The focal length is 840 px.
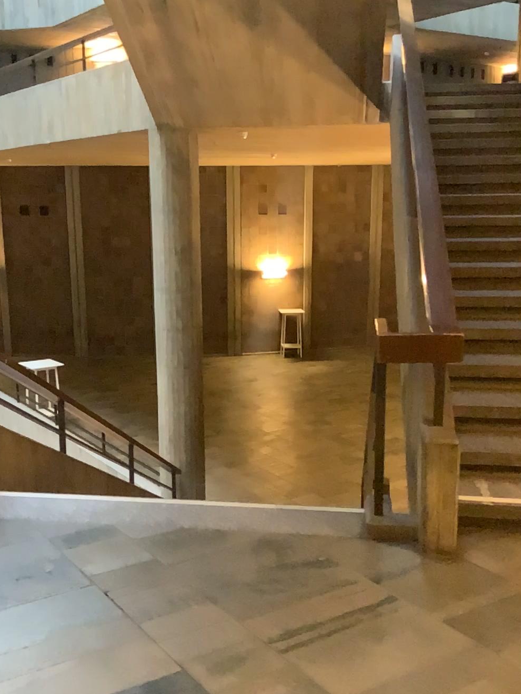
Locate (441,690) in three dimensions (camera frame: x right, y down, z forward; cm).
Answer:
(55, 104, 253)

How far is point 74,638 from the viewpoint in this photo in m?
2.79

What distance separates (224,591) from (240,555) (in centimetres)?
34

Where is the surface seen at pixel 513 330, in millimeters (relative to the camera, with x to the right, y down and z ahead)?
(1439, -89, 4825)

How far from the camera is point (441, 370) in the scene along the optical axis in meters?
3.52

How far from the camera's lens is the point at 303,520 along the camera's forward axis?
3876 mm

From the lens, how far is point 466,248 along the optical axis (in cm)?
505

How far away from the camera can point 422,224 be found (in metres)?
4.07

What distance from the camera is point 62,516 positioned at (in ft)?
12.7

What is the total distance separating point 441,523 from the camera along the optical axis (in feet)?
11.3

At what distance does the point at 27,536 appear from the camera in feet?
11.9

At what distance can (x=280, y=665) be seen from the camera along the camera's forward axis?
265 cm

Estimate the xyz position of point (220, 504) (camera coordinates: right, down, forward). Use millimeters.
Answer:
(-195, 778, 4109)
